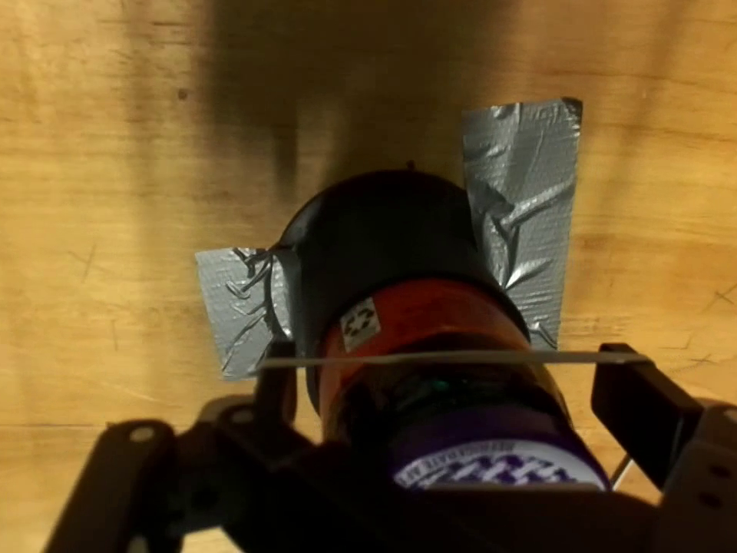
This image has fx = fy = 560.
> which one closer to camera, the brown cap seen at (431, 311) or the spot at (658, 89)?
The brown cap seen at (431, 311).
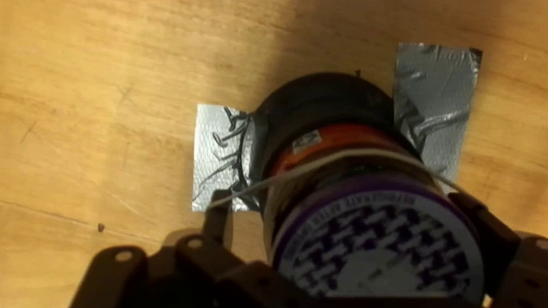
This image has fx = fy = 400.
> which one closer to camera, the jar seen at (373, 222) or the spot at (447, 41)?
The jar seen at (373, 222).
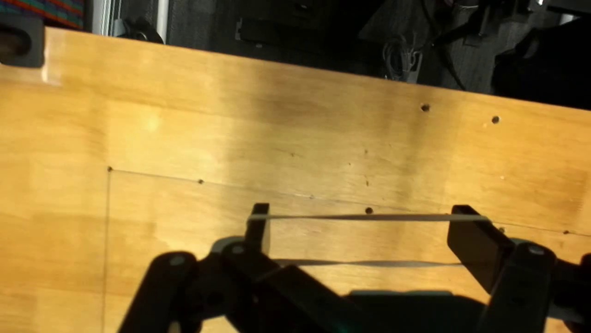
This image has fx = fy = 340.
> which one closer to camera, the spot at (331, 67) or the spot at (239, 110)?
The spot at (239, 110).
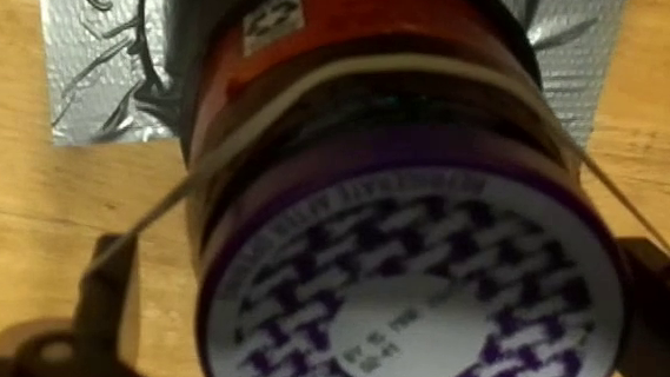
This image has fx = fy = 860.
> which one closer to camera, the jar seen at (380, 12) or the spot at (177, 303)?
The jar seen at (380, 12).
